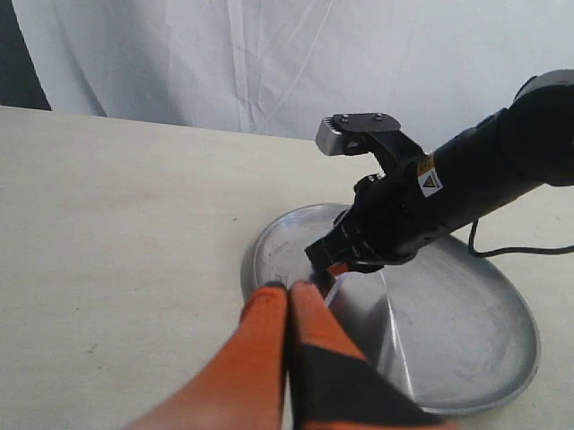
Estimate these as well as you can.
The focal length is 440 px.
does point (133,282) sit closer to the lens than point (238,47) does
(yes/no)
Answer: Yes.
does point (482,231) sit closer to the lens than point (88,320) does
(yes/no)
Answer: No.
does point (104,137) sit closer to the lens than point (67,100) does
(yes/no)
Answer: Yes.
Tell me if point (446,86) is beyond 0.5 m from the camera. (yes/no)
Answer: Yes.
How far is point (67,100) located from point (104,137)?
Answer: 0.257 m.
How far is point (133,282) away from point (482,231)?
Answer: 0.422 m.
